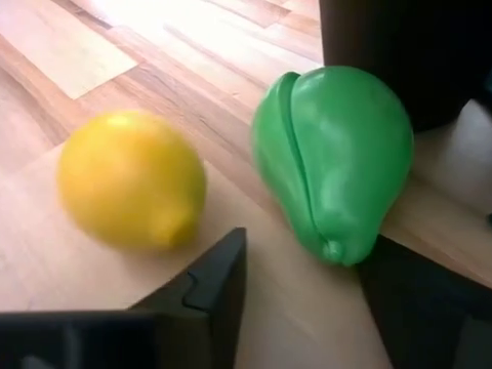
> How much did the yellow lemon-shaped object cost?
Can't tell from the photo.
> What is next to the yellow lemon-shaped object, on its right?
A shiny green, pear-shaped object is to its right.
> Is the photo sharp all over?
No, parts of it are blurry, including the yellow object and the gripper at the bottom edge.
> Can I get the width of the lemon near (131, 181)?
~1.8 in
